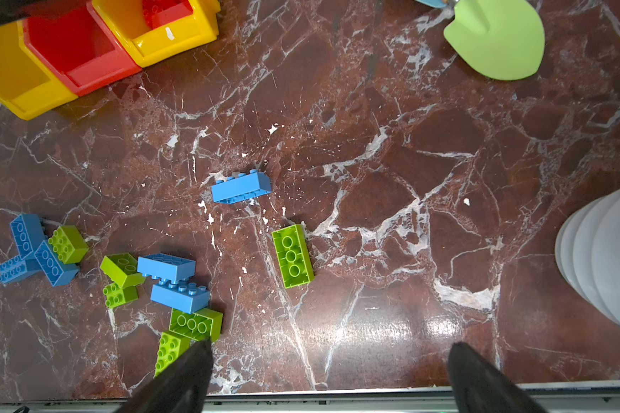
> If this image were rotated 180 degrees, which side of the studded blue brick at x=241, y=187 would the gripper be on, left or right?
left
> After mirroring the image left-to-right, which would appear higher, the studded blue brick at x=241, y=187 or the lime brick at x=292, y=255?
the studded blue brick
